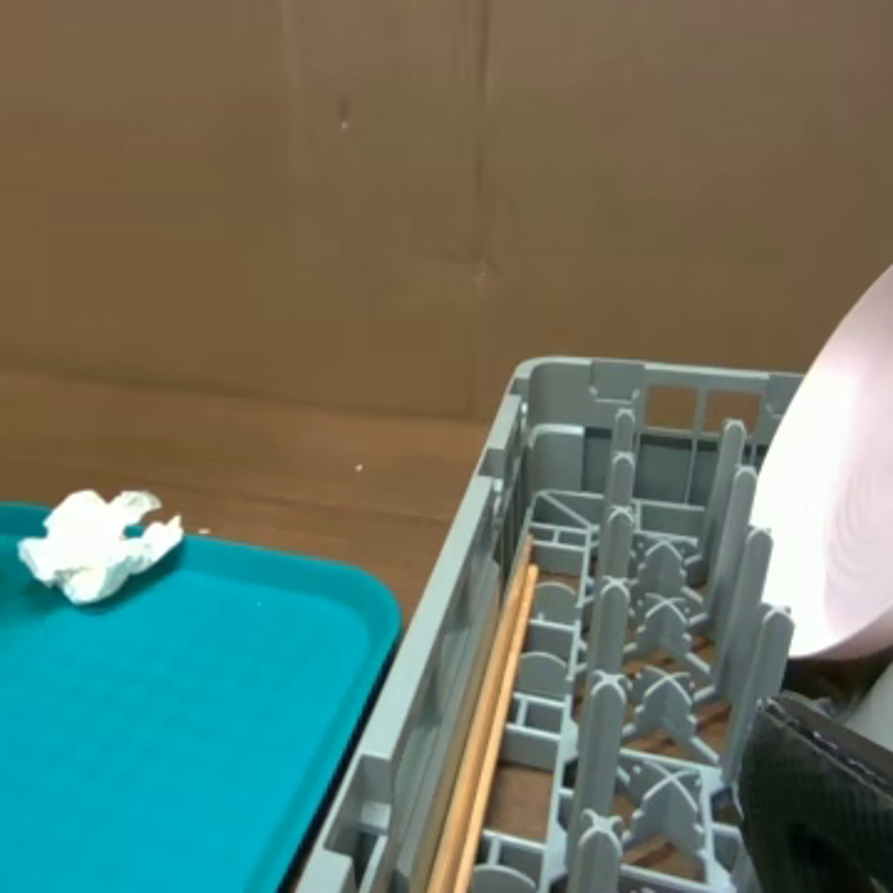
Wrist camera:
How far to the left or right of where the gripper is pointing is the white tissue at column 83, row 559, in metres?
Left by 0.143 m

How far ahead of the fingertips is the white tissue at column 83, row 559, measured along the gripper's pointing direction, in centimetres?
Approximately 28.3 cm

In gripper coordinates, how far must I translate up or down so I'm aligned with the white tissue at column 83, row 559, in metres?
Down by 0.157 m

